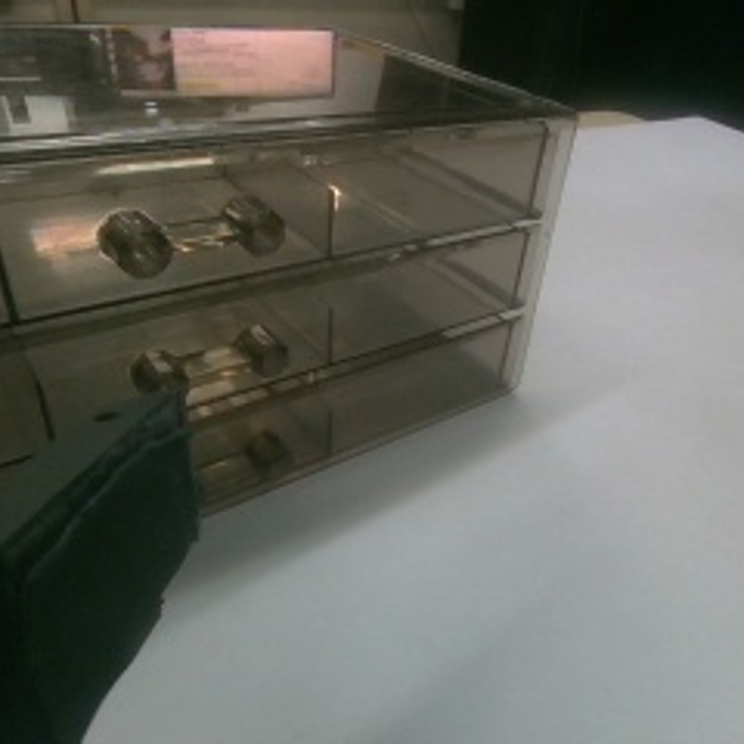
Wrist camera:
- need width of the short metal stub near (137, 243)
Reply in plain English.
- Looks like 1.5 cm.
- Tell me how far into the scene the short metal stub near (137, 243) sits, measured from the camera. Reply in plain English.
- Around 12.8 cm.
